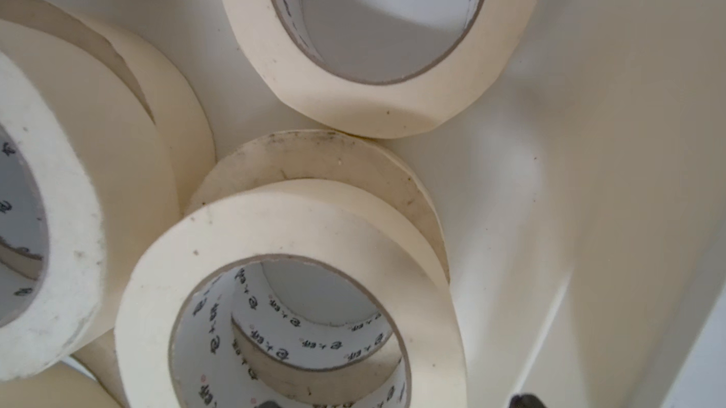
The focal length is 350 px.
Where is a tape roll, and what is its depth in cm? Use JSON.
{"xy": [64, 126], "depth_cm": 9.8}
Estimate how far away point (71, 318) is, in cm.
11.3
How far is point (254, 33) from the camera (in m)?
0.12
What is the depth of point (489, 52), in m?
0.12
